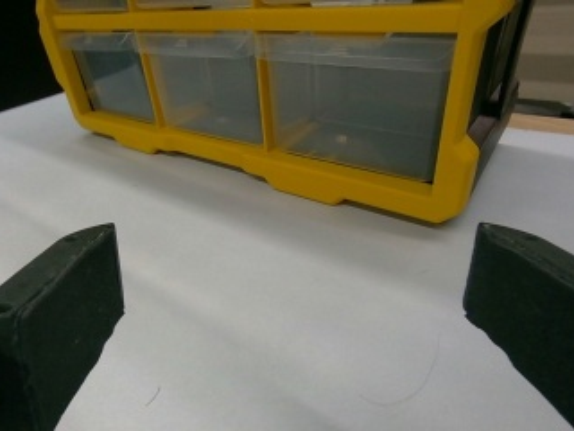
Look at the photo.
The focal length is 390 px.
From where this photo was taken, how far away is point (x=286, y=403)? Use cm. 14.9 cm
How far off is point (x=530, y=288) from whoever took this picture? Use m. 0.080 m
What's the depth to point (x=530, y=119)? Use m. 0.422 m
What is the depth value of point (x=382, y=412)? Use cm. 14.5 cm
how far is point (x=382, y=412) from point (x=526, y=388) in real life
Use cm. 5.4 cm
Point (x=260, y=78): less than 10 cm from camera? no
